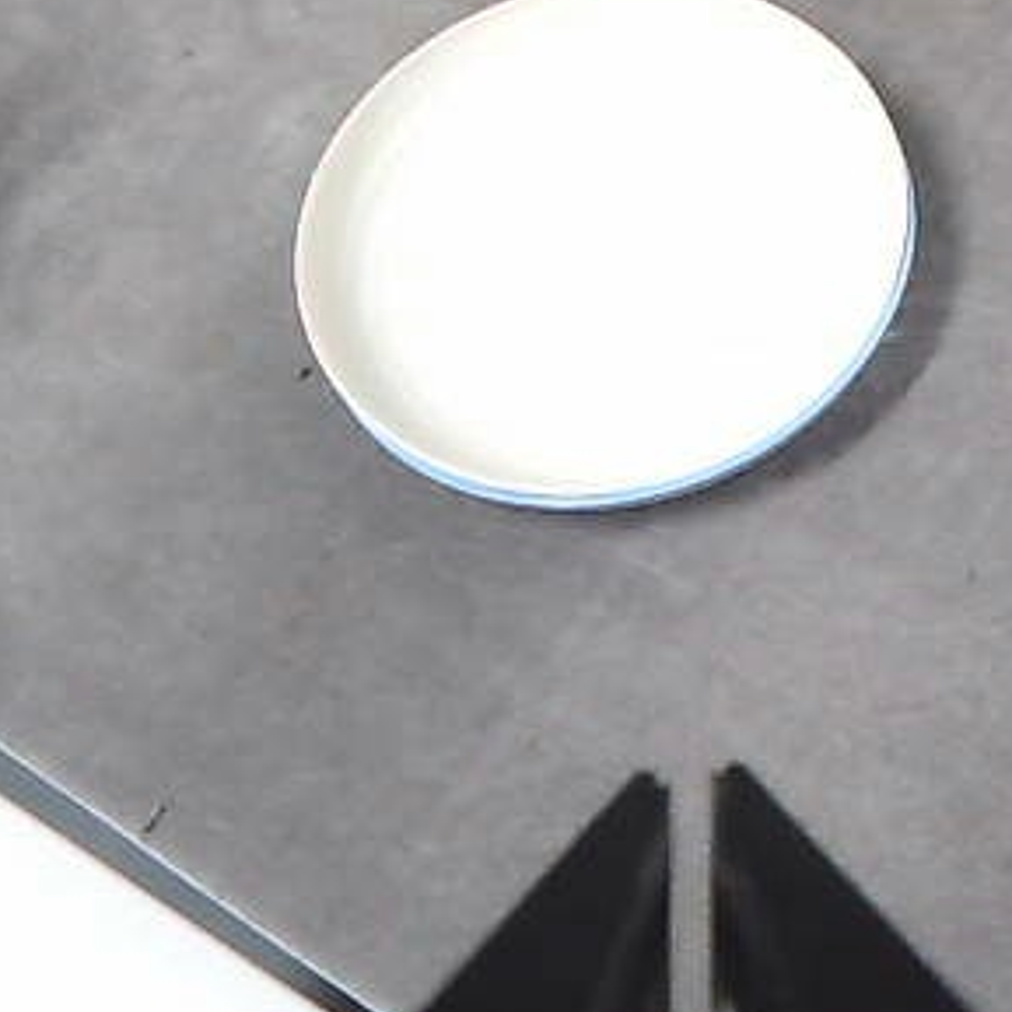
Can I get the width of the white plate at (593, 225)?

20.0 cm.

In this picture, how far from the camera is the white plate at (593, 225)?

54.0 cm.

